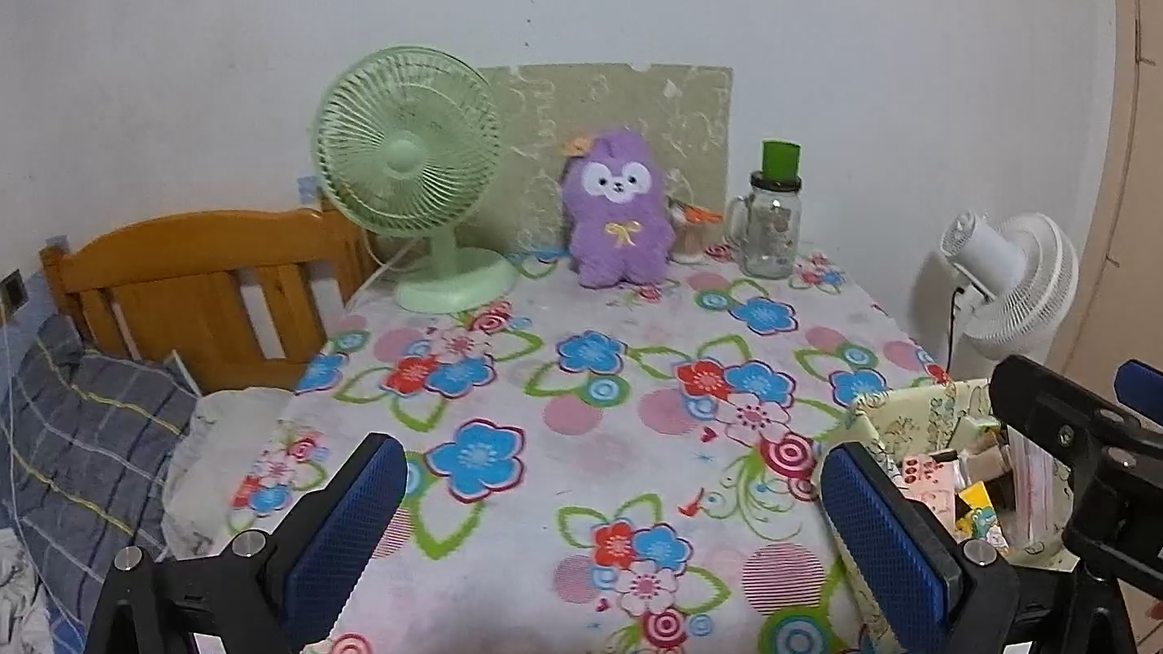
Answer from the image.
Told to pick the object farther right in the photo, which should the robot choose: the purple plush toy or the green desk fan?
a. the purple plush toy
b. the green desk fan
a
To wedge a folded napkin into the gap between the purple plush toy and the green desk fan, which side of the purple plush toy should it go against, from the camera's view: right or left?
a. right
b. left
b
